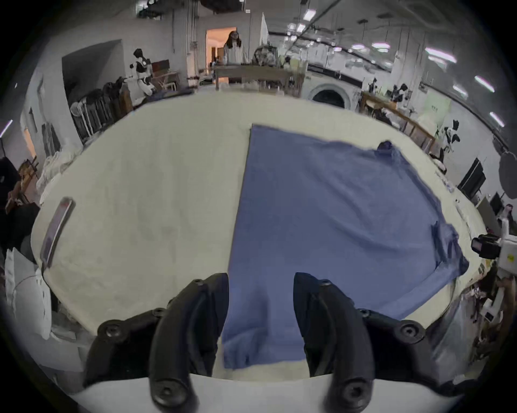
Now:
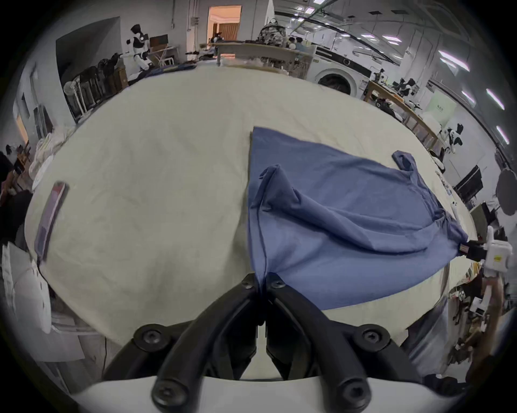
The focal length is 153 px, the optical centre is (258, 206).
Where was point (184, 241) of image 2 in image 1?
[180, 249]
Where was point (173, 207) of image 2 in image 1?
[171, 218]
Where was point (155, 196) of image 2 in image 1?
[155, 209]
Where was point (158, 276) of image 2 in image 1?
[154, 281]
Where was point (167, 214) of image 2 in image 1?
[166, 225]
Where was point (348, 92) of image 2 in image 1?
[342, 105]
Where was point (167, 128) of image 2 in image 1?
[168, 149]
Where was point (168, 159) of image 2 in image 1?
[169, 176]
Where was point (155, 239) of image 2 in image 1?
[154, 247]
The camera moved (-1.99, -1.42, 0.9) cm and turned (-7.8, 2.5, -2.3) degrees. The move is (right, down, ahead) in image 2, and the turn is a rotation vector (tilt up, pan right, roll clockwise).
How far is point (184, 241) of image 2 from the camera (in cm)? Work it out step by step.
Match in image 1: (180, 249)
Lens distortion: too large to triangulate
Estimated depth ≈ 15.8 cm
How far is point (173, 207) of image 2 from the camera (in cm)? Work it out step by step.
Match in image 1: (171, 218)
Lens distortion: too large to triangulate
Estimated depth ≈ 17.4 cm
